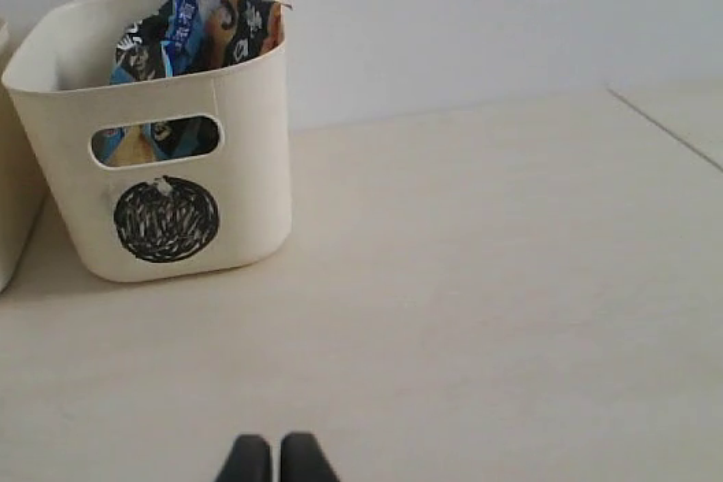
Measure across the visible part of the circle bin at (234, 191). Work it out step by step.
True size ≈ 15.9 cm
Opposite edges: (32, 144), (286, 133)
Size in pixels = √((286 - 32)² + (144 - 133)²) = 254 px
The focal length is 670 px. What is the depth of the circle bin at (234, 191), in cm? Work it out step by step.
Depth = focal length · true size / size in pixels = 670 · 15.9 / 254 = 41.9 cm
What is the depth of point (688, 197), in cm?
49.0
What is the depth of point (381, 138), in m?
0.63
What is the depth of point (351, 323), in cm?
42.0
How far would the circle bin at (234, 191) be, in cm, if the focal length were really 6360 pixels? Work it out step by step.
Depth = focal length · true size / size in pixels = 6360 · 15.9 / 254 = 398.1 cm
